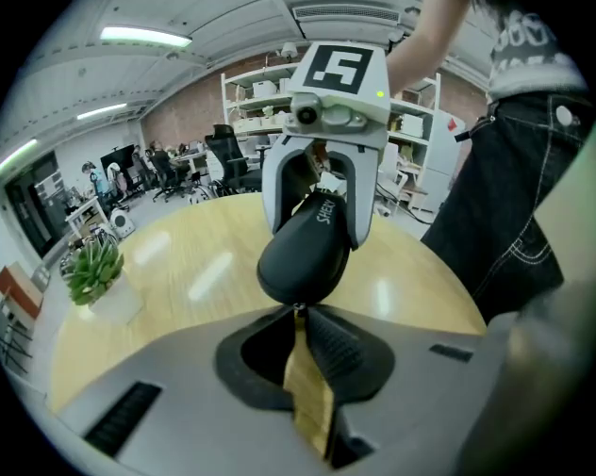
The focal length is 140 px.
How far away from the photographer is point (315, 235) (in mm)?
115

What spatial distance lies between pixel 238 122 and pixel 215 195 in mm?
1286

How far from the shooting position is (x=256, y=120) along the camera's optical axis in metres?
1.67

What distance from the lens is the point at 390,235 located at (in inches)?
7.57

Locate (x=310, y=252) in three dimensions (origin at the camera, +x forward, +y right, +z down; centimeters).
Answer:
(10.3, 0.9, 1.0)

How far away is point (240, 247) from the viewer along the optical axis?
0.18 m

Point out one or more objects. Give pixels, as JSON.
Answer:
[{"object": "case", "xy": [307, 252]}]

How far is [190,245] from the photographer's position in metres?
0.18

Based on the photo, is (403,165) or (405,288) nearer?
(405,288)

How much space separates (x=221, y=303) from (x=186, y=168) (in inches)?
132.81

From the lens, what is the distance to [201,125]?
2.30 metres

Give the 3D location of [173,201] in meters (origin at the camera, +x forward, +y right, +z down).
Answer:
(2.183, -2.374, -0.701)

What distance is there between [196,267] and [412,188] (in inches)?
90.06

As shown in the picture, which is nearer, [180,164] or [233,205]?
[233,205]

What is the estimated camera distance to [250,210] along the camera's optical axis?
0.855 feet

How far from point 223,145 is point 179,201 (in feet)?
5.22

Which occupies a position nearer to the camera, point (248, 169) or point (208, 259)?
point (208, 259)

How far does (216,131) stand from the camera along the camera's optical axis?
1218 mm
